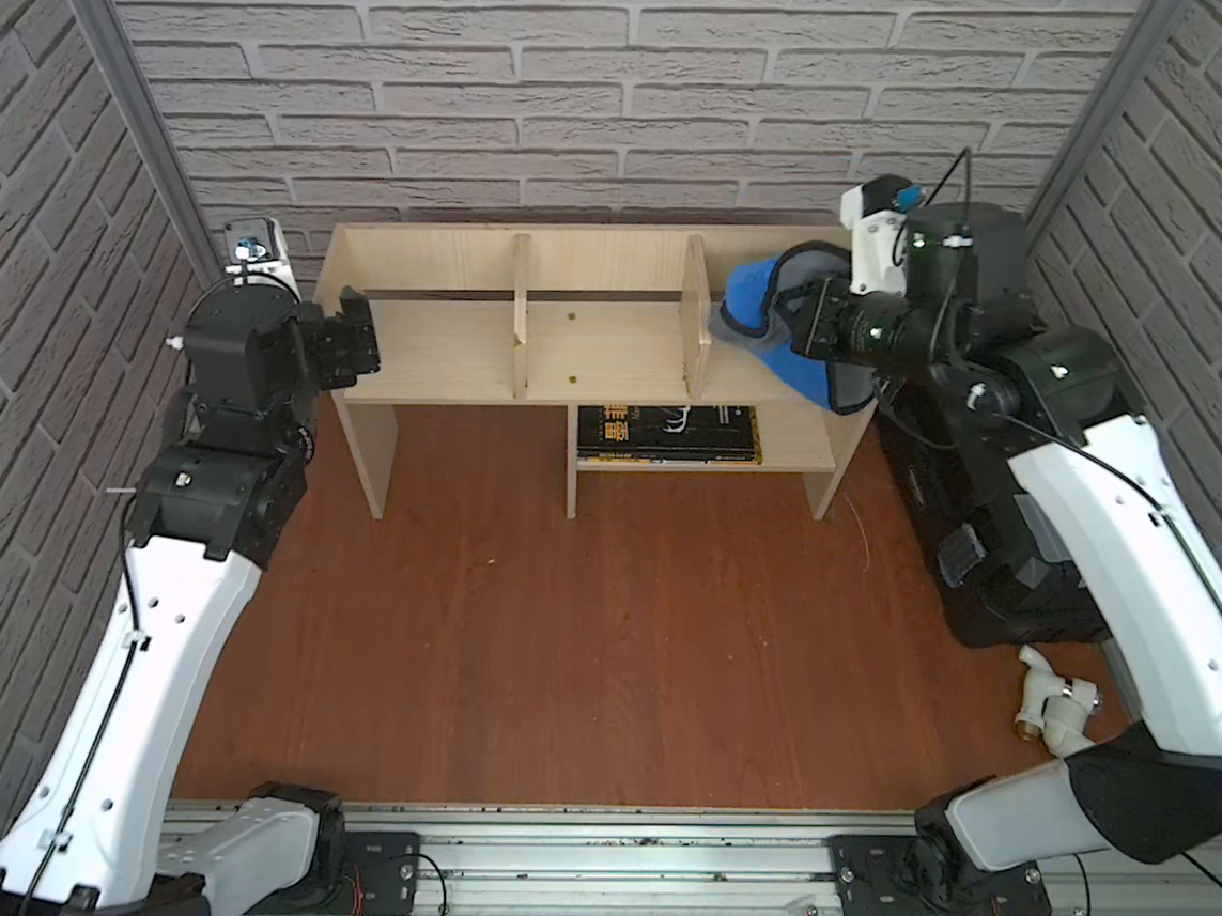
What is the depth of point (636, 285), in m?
0.867
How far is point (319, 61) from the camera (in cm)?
93.9
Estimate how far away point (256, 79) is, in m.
0.957
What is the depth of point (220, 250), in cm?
115.7
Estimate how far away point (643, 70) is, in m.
0.946
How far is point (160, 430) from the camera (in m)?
0.497
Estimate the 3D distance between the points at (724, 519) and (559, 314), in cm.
35.4
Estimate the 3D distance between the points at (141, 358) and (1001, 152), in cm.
116.3
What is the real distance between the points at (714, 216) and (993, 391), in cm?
71.3
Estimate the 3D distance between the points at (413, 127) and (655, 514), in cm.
59.6
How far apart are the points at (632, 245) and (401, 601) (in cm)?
50.3
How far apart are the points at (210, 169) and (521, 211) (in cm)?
42.5
